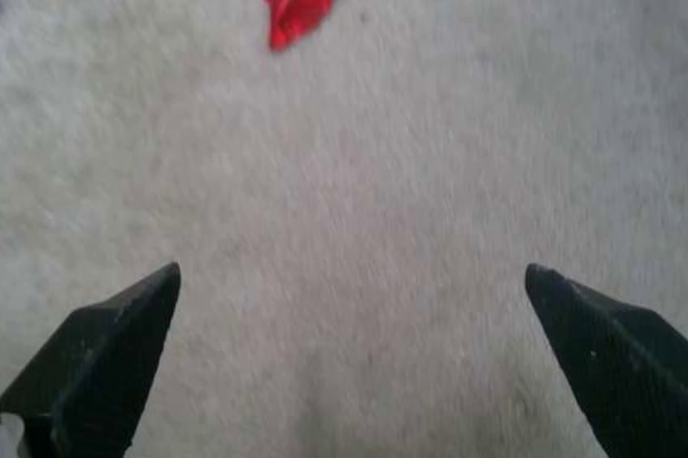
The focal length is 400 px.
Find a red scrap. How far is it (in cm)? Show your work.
Pixel: (298, 6)
Opposite edges: (268, 15), (330, 8)
Apparent size = sqrt((330 - 268)^2 + (15 - 8)^2) = 62 px
Actual size ≈ 5.5 cm
Depth = focal length * actual size / apparent size = 400 * 5.5 / 62 = 35.5 cm
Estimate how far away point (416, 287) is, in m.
0.236
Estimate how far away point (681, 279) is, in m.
0.234
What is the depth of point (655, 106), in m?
0.295
